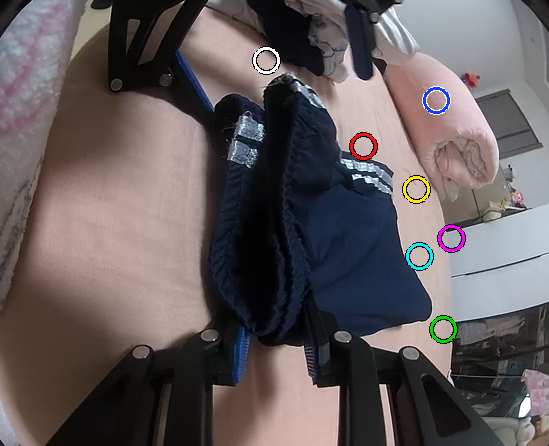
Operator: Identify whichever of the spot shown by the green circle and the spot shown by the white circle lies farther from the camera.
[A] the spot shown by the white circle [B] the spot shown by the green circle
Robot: [B]
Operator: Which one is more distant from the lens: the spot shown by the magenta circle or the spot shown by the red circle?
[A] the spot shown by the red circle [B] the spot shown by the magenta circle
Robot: [B]
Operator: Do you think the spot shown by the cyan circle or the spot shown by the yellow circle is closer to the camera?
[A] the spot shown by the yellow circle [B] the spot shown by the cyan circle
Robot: [B]
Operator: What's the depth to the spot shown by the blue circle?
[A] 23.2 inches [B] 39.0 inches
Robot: [A]
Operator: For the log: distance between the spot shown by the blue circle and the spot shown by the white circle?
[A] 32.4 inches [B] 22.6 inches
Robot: [A]
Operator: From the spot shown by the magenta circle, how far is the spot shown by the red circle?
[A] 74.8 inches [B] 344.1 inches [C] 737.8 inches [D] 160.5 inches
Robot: [A]
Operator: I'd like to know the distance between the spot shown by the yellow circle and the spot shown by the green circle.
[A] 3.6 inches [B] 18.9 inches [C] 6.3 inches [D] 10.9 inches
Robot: [B]
